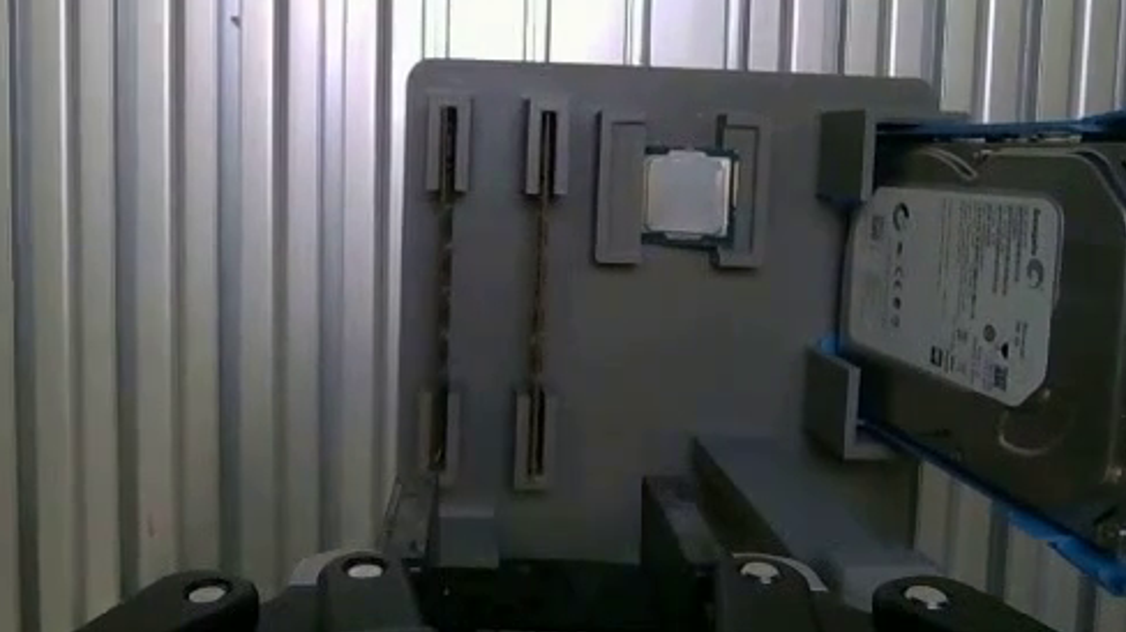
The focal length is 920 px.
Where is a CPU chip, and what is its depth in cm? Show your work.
Pixel: (681, 197)
Opposite edges: (681, 242), (692, 150)
Size in pixels = √((692 − 681)² + (242 − 150)²) = 93 px
Physical size ≈ 3.5 cm
Distance from the camera = focal length × physical size ÷ size in pixels = 920 × 3.5 ÷ 93 = 34.6 cm
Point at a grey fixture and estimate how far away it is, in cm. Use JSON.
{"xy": [661, 349], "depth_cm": 35.6}
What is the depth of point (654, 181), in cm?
34.5
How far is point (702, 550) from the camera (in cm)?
12.3
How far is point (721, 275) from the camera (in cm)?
35.4
